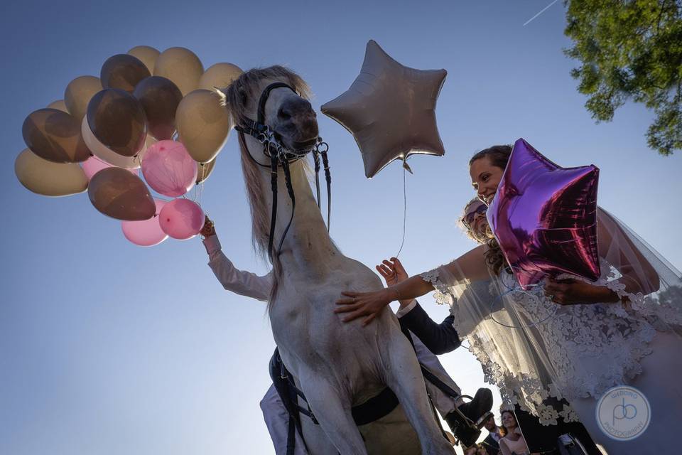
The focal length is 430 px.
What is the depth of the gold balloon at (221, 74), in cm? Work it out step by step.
Edges: (204, 89), (232, 63)
Real size ≈ 30.9 cm
Apparent size = √((232 - 204)² + (89 - 63)²) = 38 px
Depth = focal length × real size / apparent size = 430 × 30.9 / 38 = 349.7 cm
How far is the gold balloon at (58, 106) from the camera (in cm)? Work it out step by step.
Edges: (47, 105), (68, 111)
Real size ≈ 19.2 cm
Apparent size = √((68 - 47)² + (111 - 105)²) = 22 px
Depth = focal length × real size / apparent size = 430 × 19.2 / 22 = 375.3 cm
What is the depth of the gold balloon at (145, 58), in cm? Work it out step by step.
Edges: (128, 50), (153, 73)
Real size ≈ 31.9 cm
Apparent size = √((153 - 128)² + (73 - 50)²) = 34 px
Depth = focal length × real size / apparent size = 430 × 31.9 / 34 = 403.4 cm
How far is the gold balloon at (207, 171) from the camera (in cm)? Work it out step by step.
Edges: (215, 158), (195, 183)
Real size ≈ 27.9 cm
Apparent size = √((215 - 195)² + (183 - 158)²) = 32 px
Depth = focal length × real size / apparent size = 430 × 27.9 / 32 = 374.9 cm
